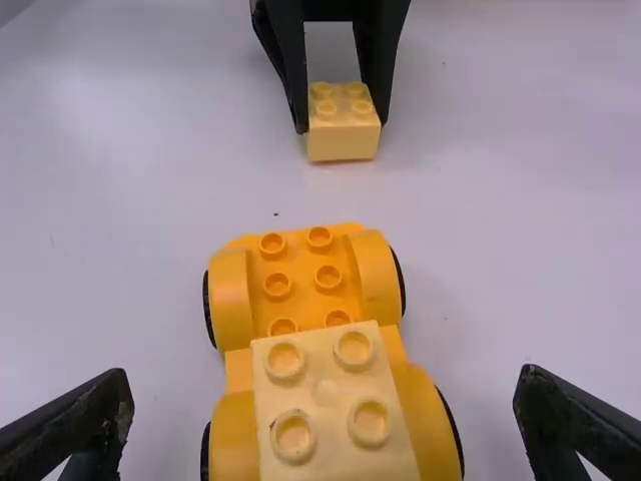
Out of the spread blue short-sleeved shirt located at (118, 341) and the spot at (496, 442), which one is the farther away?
This photo doesn't show any spread blue short-sleeved shirt.
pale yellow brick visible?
Yep.
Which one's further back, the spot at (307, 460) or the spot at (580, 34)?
The spot at (580, 34) is farther.
